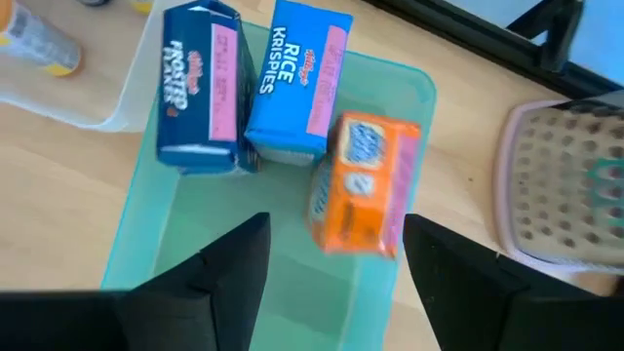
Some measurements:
Query: Does the grater @ (565,185) need moving right or left to be centred horizontally in the frame?
Result: Left.
Query: Can you confirm whether the gripper is to the right of the green tray @ (293,293)? (yes/no)
Result: Yes.
Query: In the image, to move the green tray @ (293,293) to the grater @ (565,185), is the direction down or up?
Result: Up.
